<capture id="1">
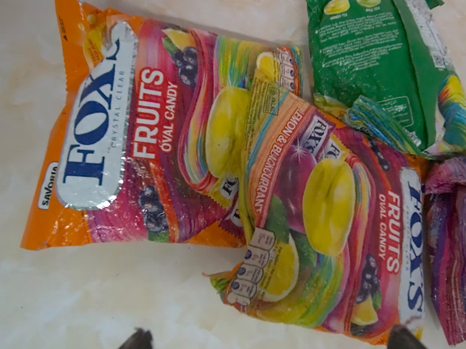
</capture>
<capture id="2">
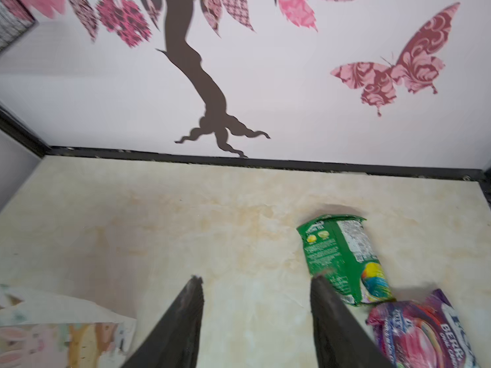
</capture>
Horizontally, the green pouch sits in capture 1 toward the right.
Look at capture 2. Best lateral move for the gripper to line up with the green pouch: right.
